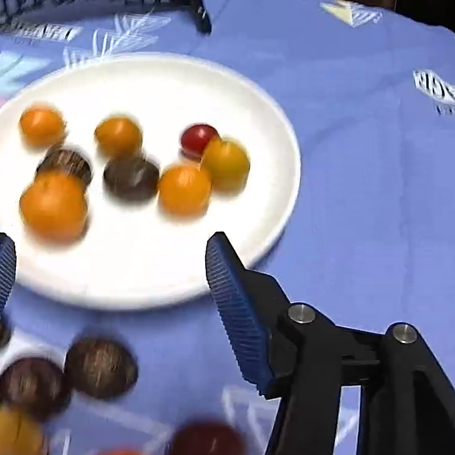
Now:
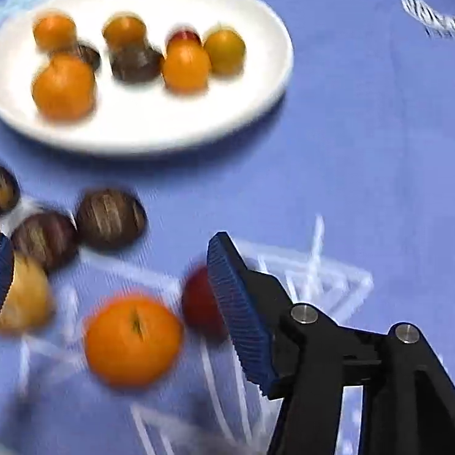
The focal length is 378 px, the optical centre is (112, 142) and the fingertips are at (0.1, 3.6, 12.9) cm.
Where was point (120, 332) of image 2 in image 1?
out of view
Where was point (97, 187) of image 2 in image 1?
[89, 334]
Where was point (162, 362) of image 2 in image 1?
out of view
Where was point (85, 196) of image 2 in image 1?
[77, 344]
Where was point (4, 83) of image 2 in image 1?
out of view
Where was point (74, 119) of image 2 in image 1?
[64, 241]
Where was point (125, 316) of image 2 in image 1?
out of view
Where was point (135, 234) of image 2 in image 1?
[127, 385]
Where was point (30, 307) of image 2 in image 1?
out of view
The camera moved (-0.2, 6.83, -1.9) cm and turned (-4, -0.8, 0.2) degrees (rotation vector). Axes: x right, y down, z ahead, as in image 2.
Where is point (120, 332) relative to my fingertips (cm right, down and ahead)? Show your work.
In image 1: out of view, so can't triangulate
Depth ≈ 14.1 cm
Right of the camera ≈ 0.3 cm
Down from the camera ≈ 7.8 cm
Offset = (right, down, depth) - fingertips = (0.3, 7.8, 14.1) - (0.1, 3.6, 12.9) = (0.2, 4.2, 1.2) cm
Between the fingers? no
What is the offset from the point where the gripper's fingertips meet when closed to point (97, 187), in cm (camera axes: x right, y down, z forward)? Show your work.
In image 1: (89, 334)
Lens distortion: too large to triangulate
Depth ≈ 22.0 cm
Right of the camera = (x - centre x) × depth / focal length = (97 - 112) × 22.0 / 378 = -0.9 cm
Down from the camera = (y - centre y) × depth / focal length = (187 - 142) × 22.0 / 378 = 2.6 cm
Offset = (right, down, depth) - fingertips = (-0.9, 2.6, 22.0) - (0.1, 3.6, 12.9) = (-1.0, -1.0, 9.1) cm
Between the fingers? no
